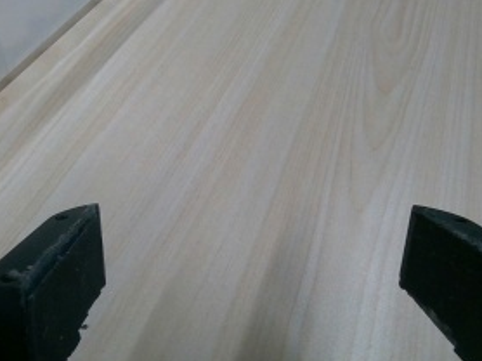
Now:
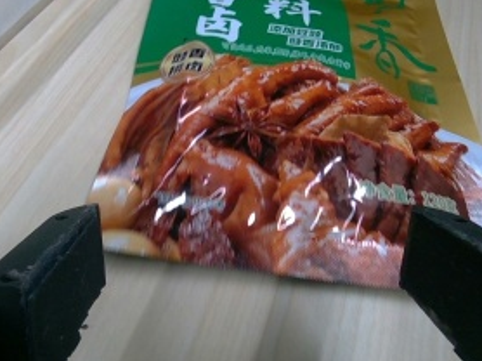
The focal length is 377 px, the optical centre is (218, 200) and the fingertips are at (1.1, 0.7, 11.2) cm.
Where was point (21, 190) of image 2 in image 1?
[67, 177]
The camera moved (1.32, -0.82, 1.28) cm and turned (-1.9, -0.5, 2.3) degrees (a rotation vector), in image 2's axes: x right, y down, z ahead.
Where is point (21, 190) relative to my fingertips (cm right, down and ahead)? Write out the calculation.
In image 1: (67, 177)
Lens distortion: small
Corrected for the turn = (67, 177) rotated by (1.9, 0.5, -2.3) degrees = (69, 171)
Disparity in x = 69 - 21 = 48 px
Pixels from centre = 69 - 218 = -149 px
Depth = (focal length · move right - pixels from centre · move ahead) / disparity = (377 · 1.32 - (-149) · 1.28) / 48 = (497.64 - (-190.72)) / 48 = 688.36 / 48 = 14.3 cm
Right of the camera = (x - centre x) · depth / focal length = (21 - 218) · 14.3 / 377 = -7.5 cm
Down from the camera = (y - centre y) · depth / focal length = (190 - 200) · 14.3 / 377 = -0.4 cm
Offset = (right, down, depth) - fingertips = (-7.5, -0.4, 14.3) - (1.1, 0.7, 11.2) = (-8.6, -1.1, 3.1) cm
Would closing now pinch that exact spot? no
